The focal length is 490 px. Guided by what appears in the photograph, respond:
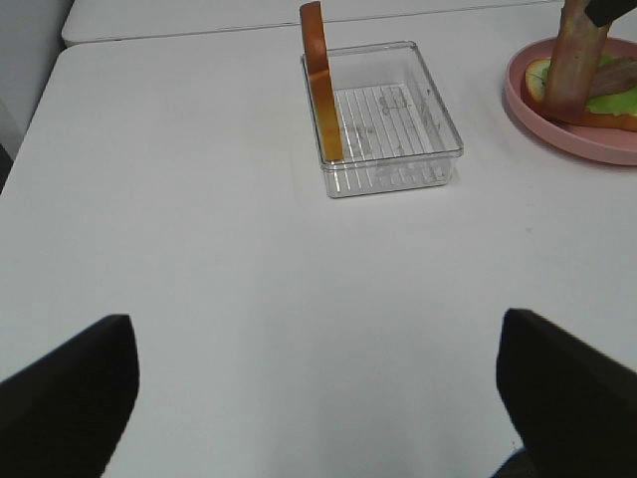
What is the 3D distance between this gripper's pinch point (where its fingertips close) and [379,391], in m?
0.260

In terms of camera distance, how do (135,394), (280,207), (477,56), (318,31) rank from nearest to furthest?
1. (135,394)
2. (318,31)
3. (280,207)
4. (477,56)

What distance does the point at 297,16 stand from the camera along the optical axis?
0.713 metres

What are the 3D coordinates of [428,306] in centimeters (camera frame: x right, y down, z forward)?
(9.2, 7.3, 40.3)

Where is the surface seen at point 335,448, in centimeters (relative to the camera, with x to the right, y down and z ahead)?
(1.3, 15.7, 33.5)

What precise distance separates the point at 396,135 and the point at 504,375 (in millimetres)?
443

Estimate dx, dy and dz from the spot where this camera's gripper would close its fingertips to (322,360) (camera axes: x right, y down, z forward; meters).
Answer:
(0.005, 0.078, 0.255)

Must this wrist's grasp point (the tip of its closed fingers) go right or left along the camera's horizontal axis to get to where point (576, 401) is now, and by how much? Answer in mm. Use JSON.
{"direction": "right", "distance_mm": 47}

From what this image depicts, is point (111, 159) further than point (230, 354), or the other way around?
point (111, 159)

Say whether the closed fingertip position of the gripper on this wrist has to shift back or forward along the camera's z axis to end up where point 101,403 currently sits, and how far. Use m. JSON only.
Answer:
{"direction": "back", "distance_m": 0.019}

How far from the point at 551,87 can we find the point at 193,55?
441 mm

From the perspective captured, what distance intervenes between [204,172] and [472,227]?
274 millimetres

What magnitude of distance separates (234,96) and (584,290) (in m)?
0.426

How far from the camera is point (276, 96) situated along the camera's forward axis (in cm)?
59.6

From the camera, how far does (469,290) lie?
41.2 cm

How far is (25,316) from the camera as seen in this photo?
1.345ft

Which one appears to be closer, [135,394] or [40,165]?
[135,394]

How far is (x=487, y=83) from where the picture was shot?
59.7 centimetres

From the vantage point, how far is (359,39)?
0.670 meters

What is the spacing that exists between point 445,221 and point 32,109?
19.96 inches

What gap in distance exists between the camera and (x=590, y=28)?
1.526 ft

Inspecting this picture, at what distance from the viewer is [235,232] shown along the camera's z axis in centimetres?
46.1

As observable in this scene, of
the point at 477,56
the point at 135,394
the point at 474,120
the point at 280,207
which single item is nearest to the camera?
the point at 135,394

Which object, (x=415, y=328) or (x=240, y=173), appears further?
(x=240, y=173)

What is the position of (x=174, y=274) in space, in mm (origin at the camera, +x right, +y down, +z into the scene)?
(-125, 50, 432)

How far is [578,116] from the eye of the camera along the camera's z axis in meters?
0.523

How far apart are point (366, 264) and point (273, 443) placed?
165 millimetres
